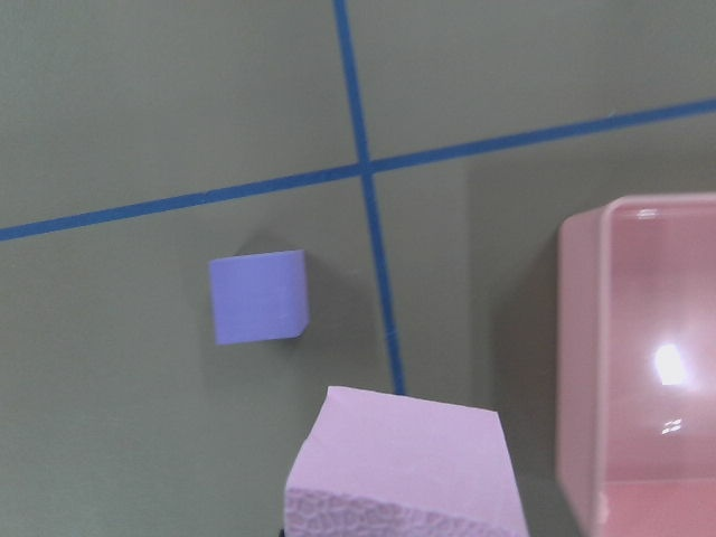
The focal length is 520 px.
Relative to the camera, point (609, 46) sits at a depth of 414 millimetres.
The distance from point (370, 210) to point (609, 46) is 231 millimetres.
The distance from the camera to point (264, 271) is 376 millimetres.
Point (370, 210) sits 431 millimetres from the camera.
